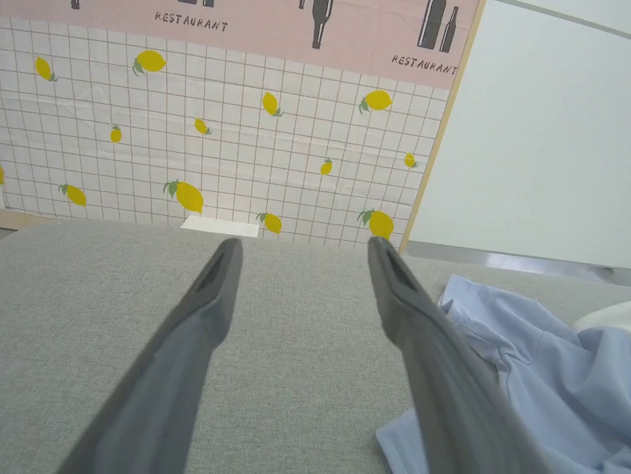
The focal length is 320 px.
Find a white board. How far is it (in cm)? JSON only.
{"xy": [574, 157], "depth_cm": 110.5}
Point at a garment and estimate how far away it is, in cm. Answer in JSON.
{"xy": [610, 420], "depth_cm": 23.0}
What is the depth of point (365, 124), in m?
0.888
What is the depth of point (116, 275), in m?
0.348
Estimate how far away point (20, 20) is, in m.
0.770
